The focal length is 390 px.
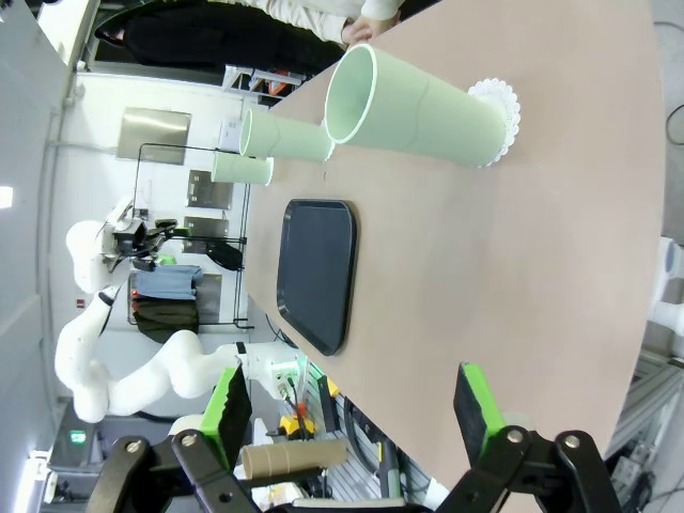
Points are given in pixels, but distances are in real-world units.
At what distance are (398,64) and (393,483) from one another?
2.240 feet

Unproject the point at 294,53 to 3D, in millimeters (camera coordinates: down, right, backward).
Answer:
(-1414, -323, -2308)

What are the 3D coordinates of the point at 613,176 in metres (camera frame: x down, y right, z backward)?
(-0.069, 0.210, -0.243)

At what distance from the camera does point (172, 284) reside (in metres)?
4.023

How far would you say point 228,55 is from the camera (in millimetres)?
2090

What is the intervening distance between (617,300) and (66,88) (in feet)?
15.343

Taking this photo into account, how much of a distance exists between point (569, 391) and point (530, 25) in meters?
0.346

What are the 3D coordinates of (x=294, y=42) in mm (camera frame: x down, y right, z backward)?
(-1462, -316, -2231)

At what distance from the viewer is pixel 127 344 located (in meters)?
3.917

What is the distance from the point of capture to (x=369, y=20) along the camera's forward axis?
687 millimetres

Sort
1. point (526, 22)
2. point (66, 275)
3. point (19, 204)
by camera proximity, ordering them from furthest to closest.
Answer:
point (66, 275) > point (19, 204) > point (526, 22)

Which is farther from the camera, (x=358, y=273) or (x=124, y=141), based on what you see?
(x=124, y=141)

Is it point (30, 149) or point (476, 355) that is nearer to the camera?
point (476, 355)

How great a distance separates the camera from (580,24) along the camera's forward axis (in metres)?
0.251

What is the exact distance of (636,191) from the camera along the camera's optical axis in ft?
0.743

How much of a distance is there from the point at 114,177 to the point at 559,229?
4.359 metres

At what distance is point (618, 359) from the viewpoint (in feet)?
0.774

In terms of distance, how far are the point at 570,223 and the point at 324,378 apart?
31.91 inches

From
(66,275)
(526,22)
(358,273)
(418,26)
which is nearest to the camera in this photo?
(526,22)

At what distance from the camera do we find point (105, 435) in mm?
3787

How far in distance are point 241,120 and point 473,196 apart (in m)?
4.306

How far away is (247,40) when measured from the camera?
2022 millimetres
